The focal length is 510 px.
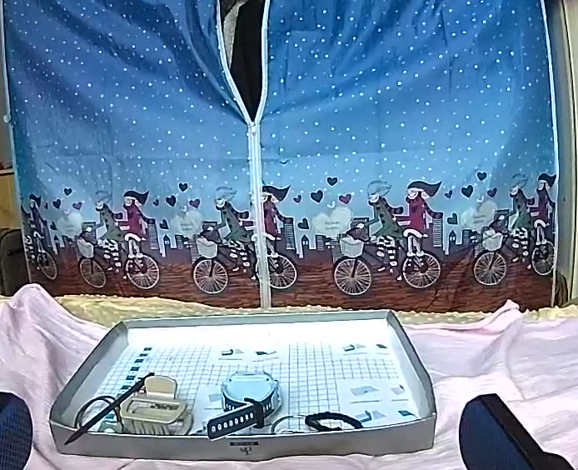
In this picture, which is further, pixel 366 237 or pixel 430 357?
pixel 366 237

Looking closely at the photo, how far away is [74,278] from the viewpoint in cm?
138.3

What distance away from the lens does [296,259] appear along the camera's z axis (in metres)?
1.258

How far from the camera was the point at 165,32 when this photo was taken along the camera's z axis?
1.220 metres

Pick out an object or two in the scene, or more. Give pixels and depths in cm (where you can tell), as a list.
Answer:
- dark hair stick (109, 407)
- black hair tie (333, 422)
- shallow grey tray (409, 349): 52.9 cm
- light-blue watch (249, 394)

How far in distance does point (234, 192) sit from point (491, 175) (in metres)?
0.629

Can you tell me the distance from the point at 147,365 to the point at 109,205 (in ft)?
2.789

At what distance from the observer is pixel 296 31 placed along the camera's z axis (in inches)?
47.18

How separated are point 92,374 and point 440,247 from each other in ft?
2.967

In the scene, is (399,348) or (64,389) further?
(399,348)

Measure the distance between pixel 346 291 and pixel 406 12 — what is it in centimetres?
70.1

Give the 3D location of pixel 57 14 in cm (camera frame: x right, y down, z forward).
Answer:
(-65.2, -64.4, 127.3)

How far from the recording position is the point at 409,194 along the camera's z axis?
118.4 centimetres

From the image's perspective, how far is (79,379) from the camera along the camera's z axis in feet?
1.615

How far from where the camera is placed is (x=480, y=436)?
9.7 cm

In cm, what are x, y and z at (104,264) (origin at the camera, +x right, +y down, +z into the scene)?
(-50.9, 8.1, 135.4)

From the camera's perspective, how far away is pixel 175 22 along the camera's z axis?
1.198m

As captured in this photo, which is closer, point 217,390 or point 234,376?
point 234,376
